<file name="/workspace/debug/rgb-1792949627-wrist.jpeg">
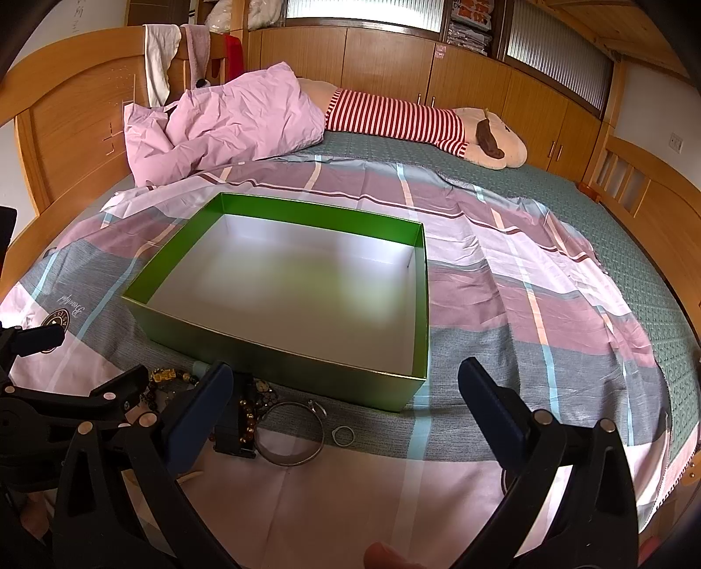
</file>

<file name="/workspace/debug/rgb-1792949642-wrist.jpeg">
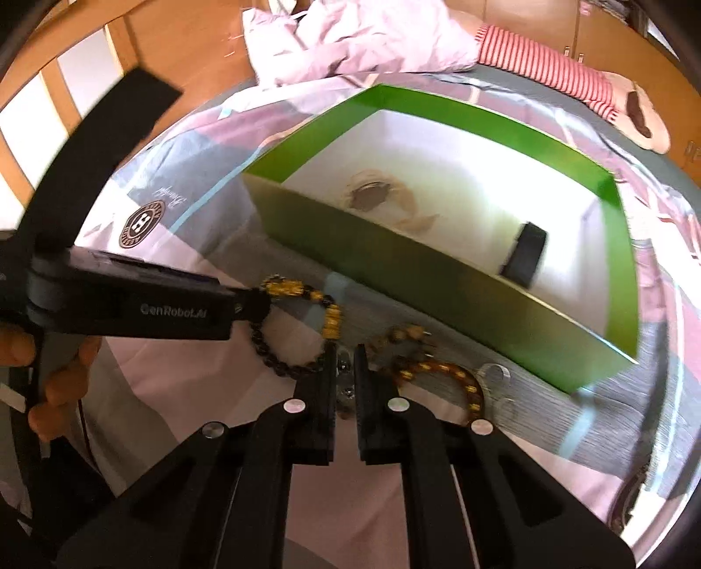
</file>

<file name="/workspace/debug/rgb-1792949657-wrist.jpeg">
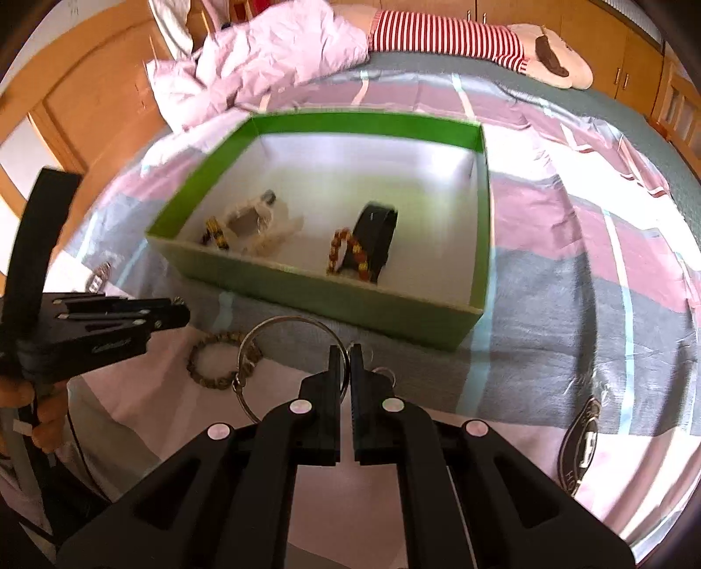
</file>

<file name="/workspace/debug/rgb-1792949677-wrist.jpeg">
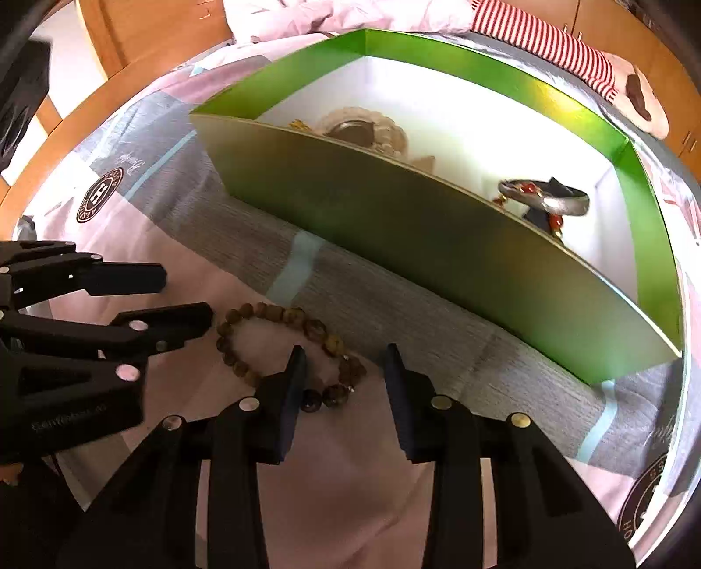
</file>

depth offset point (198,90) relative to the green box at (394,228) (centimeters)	16
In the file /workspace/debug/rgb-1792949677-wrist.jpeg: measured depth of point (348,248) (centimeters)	14
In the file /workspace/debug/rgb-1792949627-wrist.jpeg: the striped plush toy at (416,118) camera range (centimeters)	85
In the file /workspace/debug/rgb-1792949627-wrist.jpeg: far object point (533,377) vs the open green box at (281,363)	point (533,377)
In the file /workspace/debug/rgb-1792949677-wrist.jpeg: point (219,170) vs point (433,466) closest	point (433,466)
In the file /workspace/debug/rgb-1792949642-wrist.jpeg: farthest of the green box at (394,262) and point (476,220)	point (476,220)
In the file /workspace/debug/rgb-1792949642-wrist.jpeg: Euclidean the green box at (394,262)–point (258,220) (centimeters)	15
